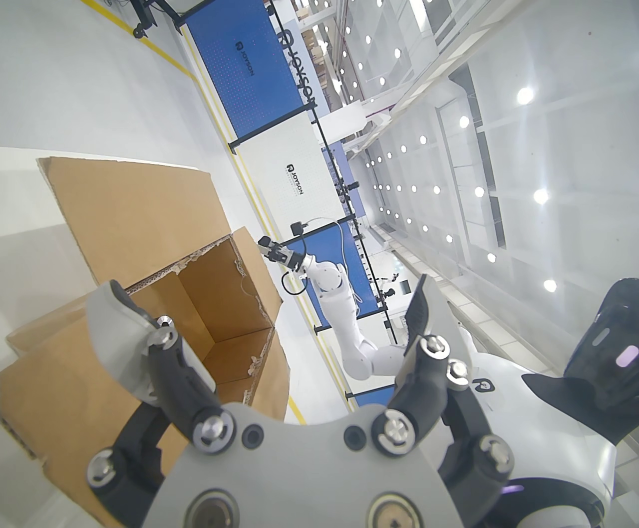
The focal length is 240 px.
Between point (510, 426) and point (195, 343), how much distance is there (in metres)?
0.56

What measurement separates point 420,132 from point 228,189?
19.068ft

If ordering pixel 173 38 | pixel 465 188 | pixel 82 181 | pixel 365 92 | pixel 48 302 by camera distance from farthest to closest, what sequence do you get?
1. pixel 365 92
2. pixel 465 188
3. pixel 173 38
4. pixel 48 302
5. pixel 82 181

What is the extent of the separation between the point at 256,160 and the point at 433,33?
458.3cm

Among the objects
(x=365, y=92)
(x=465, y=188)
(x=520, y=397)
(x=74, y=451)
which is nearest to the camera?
(x=74, y=451)

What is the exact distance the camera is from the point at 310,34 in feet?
14.58

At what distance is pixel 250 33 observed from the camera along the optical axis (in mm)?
2576

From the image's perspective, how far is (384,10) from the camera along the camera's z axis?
495.8 cm

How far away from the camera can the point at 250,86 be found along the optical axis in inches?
108.16

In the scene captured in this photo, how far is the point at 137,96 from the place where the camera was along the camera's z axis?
1.58 meters

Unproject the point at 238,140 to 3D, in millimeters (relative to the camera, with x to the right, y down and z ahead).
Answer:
(-841, -1592, 2942)

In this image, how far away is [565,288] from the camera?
3995 mm

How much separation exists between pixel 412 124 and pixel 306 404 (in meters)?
7.01

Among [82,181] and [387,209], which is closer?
[82,181]

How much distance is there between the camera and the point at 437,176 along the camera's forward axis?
19.948 ft

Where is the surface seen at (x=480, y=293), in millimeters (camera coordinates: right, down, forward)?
(4305, 628, 5733)

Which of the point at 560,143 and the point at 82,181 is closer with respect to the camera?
the point at 82,181

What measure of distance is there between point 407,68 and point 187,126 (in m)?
5.59

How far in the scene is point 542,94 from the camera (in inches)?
131.38

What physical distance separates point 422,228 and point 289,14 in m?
6.11

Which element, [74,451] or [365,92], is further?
[365,92]

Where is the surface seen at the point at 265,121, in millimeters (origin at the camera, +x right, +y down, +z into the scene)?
(-485, -1778, 2855)

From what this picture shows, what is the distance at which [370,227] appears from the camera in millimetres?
7477
